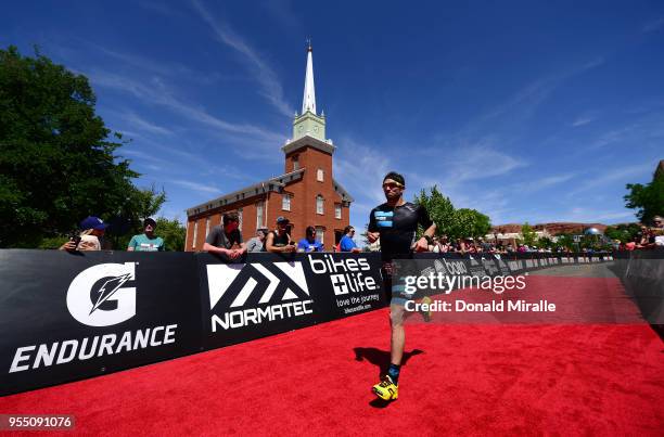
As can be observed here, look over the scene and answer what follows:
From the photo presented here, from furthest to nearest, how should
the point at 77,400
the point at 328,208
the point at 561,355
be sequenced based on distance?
the point at 328,208 → the point at 561,355 → the point at 77,400

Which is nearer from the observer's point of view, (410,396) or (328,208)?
(410,396)

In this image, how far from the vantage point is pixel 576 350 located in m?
3.96

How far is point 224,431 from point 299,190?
2832cm

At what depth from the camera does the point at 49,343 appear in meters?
3.25

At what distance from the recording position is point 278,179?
28.8 m

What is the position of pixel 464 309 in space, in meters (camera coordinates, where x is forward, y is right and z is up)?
(7.79, 3.62, -2.48)

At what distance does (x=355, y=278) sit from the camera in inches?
293

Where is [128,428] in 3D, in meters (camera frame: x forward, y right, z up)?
(2.37, -1.68, -1.74)

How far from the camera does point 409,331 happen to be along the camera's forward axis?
5.21 metres

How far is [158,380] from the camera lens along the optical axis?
3.34 meters

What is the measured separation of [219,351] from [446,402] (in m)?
3.26

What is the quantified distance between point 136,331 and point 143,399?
1246mm

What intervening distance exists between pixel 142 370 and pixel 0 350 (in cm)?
136

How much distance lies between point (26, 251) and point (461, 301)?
9289mm

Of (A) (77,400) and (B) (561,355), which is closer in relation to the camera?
(A) (77,400)

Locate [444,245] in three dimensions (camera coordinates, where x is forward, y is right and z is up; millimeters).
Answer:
(13656, 5361, -1295)

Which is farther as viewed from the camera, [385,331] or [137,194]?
[137,194]

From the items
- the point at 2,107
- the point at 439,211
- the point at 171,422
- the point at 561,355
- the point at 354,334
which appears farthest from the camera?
the point at 439,211

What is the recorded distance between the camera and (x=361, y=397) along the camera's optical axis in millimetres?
2789

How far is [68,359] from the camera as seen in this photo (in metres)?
3.33

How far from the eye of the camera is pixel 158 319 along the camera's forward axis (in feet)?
13.3

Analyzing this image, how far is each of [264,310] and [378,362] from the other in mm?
2342
